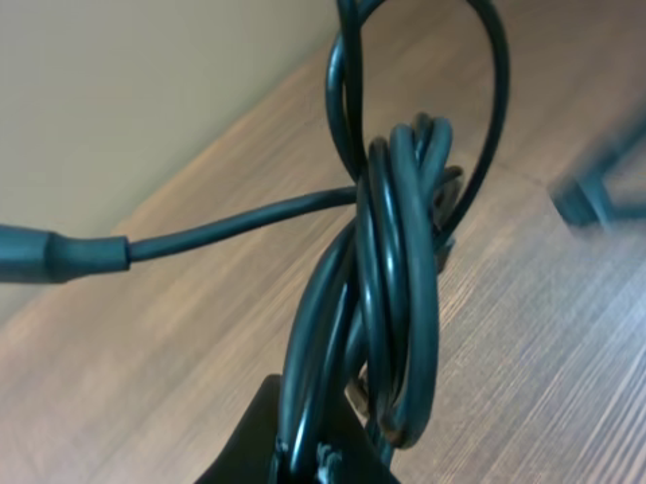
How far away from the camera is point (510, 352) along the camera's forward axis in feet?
1.123

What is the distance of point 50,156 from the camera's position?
1.490 feet

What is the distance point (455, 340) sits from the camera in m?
0.357

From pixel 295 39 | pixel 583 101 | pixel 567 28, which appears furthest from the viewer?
pixel 295 39

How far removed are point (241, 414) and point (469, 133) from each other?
0.368 metres

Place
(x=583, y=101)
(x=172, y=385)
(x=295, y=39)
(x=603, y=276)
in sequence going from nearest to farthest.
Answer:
(x=603, y=276) → (x=172, y=385) → (x=583, y=101) → (x=295, y=39)

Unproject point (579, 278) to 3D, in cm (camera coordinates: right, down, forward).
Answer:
(20.9, 3.0, 36.3)

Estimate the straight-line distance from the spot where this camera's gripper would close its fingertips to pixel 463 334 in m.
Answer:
0.293

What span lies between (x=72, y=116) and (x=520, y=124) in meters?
0.479

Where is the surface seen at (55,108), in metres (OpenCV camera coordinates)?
(-0.277, -0.139, 0.437)

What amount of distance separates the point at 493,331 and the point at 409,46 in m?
0.418

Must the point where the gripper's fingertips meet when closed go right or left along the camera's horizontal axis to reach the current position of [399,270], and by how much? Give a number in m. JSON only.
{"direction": "right", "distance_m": 0.018}

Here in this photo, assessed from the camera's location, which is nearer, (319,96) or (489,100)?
(489,100)

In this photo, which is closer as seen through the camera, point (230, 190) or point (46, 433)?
point (46, 433)

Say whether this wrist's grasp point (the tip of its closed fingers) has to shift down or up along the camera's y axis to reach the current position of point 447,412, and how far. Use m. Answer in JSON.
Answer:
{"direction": "down", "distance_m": 0.093}

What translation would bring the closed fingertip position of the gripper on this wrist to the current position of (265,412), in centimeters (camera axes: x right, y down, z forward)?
(-0.5, -0.5, -2.2)

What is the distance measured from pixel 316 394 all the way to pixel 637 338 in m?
0.348

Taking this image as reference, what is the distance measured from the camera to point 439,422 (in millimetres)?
325

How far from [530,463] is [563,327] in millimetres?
106

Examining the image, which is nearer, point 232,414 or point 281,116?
point 232,414

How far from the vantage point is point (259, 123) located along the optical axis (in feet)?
1.915

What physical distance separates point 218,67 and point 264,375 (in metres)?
0.396

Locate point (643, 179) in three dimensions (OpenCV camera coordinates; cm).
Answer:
(28.6, -5.6, 39.8)

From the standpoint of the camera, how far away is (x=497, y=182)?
1.434ft

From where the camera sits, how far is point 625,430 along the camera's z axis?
297 mm

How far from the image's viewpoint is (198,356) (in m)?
0.403

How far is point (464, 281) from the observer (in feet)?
1.264
